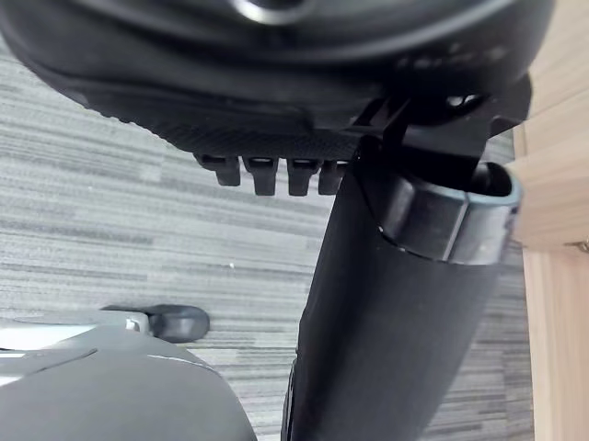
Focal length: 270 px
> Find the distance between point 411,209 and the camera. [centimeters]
4 centimeters
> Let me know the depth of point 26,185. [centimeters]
50 centimeters
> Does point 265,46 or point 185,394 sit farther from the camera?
Point 185,394
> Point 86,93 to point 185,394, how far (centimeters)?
13 centimeters
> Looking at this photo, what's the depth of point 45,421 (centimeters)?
9 centimeters
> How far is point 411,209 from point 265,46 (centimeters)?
3 centimeters
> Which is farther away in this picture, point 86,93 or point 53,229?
Point 53,229
